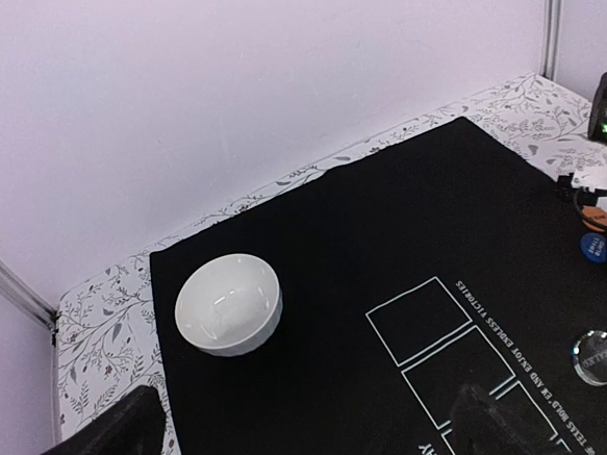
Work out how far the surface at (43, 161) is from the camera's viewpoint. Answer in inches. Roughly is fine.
15 in
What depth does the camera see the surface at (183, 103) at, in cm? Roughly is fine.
44 cm
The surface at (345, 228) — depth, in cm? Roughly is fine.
47 cm
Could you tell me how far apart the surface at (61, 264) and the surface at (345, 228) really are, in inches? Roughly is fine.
18 in
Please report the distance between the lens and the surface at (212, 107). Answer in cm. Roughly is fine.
46 cm
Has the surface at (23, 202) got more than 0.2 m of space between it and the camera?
yep
